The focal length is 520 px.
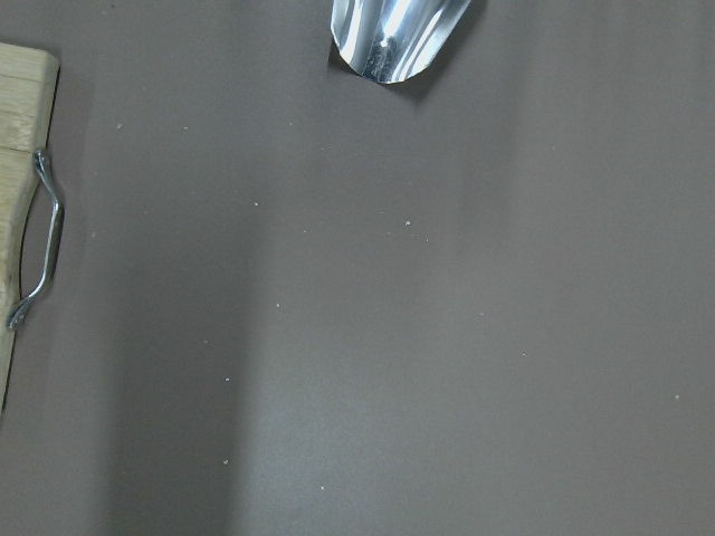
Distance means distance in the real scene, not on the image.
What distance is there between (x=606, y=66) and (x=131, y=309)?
365 mm

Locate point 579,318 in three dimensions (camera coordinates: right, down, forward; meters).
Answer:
(0.154, 0.037, 0.360)

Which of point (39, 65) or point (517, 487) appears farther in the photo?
point (517, 487)

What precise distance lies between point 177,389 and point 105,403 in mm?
48

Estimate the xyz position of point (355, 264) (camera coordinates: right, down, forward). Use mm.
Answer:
(-2, -2, 352)

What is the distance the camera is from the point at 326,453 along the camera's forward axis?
1.160 feet

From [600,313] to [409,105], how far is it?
0.196 meters

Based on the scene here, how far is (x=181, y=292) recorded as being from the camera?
1.139 feet

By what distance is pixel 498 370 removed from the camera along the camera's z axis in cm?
35.8

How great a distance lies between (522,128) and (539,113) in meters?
0.016

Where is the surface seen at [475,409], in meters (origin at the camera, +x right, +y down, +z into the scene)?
(0.081, 0.099, 0.358)

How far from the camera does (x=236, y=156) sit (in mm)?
347

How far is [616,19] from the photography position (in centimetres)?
35.7

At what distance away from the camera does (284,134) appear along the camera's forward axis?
0.348 meters

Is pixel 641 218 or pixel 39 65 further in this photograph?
pixel 641 218

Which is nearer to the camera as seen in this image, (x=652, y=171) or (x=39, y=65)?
(x=39, y=65)

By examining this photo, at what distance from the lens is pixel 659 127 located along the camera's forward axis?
1.180 ft

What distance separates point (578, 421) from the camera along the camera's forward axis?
36.1cm

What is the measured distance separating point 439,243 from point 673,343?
18.0 cm

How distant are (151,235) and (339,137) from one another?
0.465ft

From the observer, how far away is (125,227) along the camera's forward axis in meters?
0.344
